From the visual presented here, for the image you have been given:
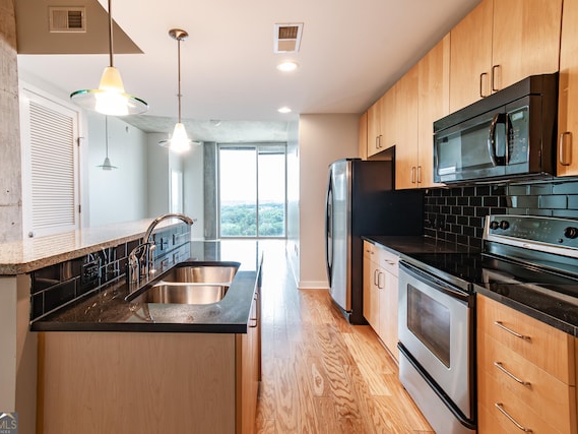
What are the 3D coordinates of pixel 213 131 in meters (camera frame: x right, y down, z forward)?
(-1.65, -1.86, 7.30)

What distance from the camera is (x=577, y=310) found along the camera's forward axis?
1.07m

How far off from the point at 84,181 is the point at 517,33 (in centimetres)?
456

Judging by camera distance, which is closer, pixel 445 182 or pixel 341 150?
pixel 445 182

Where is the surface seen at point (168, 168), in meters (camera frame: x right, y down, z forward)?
(-2.63, -1.06, 7.23)

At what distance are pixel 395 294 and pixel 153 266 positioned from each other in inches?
65.8

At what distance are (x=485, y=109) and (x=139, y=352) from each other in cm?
184

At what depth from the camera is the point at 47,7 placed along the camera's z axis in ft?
7.87

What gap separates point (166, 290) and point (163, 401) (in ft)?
2.23

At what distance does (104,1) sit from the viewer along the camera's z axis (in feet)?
6.74

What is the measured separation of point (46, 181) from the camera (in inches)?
140

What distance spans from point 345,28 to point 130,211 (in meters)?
5.36

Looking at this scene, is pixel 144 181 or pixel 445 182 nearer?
pixel 445 182

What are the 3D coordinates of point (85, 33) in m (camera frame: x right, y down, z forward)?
(-1.54, -1.39, 2.50)

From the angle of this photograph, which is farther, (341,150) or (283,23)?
(341,150)

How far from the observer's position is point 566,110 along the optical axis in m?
1.30

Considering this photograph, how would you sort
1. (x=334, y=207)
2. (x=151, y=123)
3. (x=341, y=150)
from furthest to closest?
(x=151, y=123) → (x=341, y=150) → (x=334, y=207)

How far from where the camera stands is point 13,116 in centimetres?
236

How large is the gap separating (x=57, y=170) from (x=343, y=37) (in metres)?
3.39

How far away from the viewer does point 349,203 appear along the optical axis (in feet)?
10.8

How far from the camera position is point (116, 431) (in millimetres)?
990

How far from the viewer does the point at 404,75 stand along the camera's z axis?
2891 millimetres

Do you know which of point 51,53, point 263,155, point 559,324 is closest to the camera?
point 559,324
